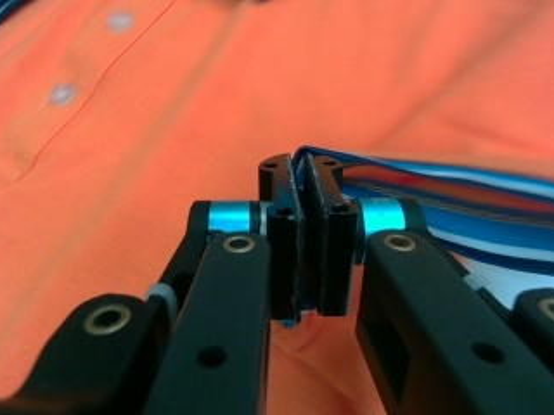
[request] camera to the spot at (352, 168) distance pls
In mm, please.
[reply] About 125 mm.
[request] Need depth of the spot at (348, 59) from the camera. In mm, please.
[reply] It's roughly 165 mm from the lens.
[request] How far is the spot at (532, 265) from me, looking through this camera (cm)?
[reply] Depth: 10.4 cm.
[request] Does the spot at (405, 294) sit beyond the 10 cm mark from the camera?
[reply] no
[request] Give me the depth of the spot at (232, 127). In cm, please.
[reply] Depth: 16.1 cm.
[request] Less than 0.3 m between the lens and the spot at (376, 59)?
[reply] yes
